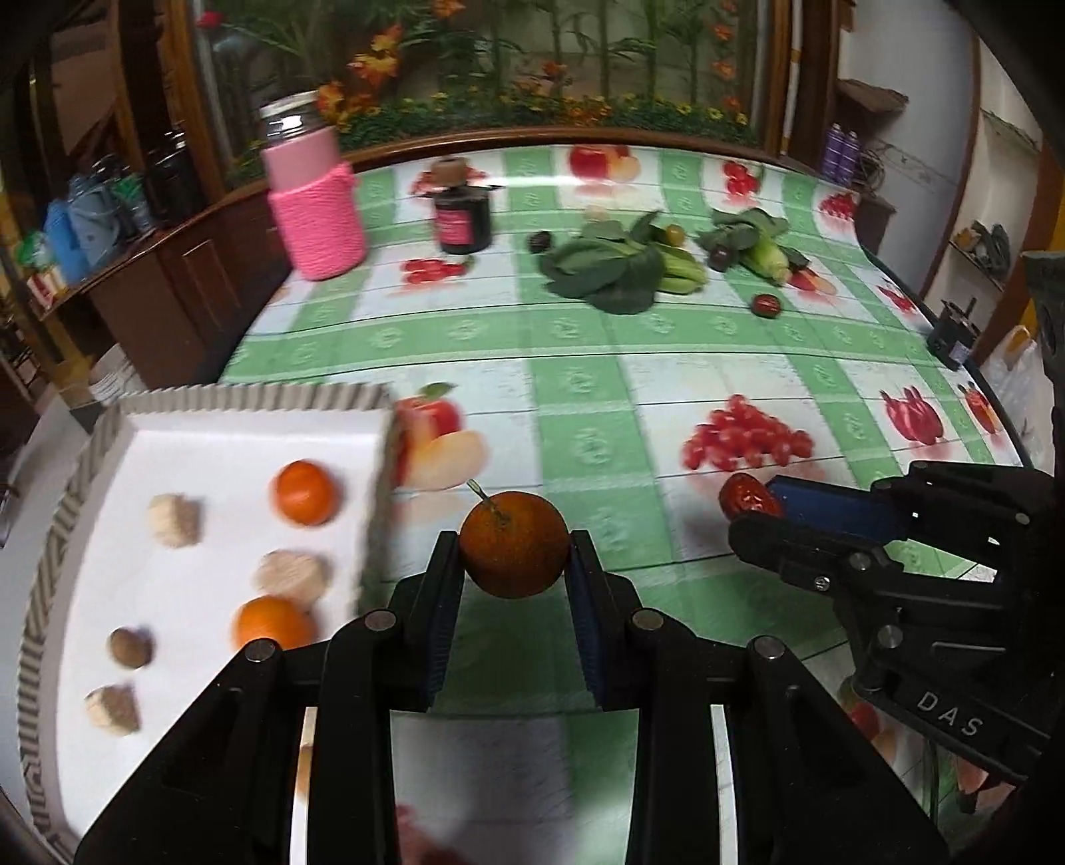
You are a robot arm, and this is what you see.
**After rotating the image 180 degrees, would the dark plum be shown higher than the small orange at (514, 554)?**
no

**If the photo were rotated 180 degrees, which side of the small orange at (514, 554) would the dark plum be on, right or left?**
left

**From the camera's viewpoint, on which side of the small orange at (514, 554) is the pink knitted jar at (320, 207) not located: left or right?**
right

**Was the camera aimed too far right to have the white tray at (213, 426) centred?**
yes

**If crop_x is updated from the pink knitted jar at (320, 207)'s center x to the dark plum's center x, does the crop move toward the left or right?**
right

